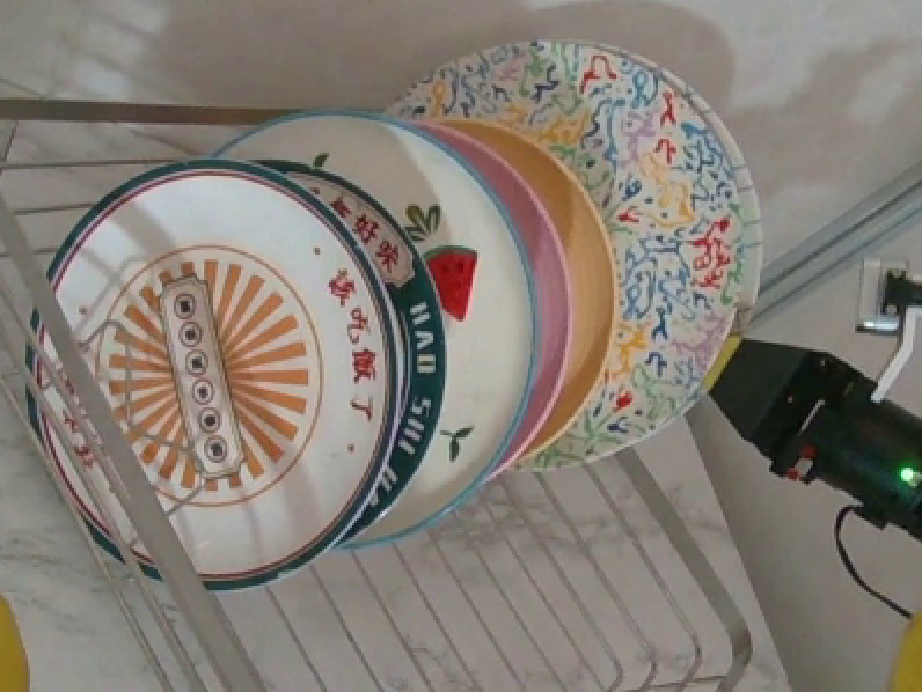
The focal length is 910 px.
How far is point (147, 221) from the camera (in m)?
0.392
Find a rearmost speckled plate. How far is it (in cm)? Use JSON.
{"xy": [663, 209], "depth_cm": 54.2}
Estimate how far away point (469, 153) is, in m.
0.427
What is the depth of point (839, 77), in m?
0.676
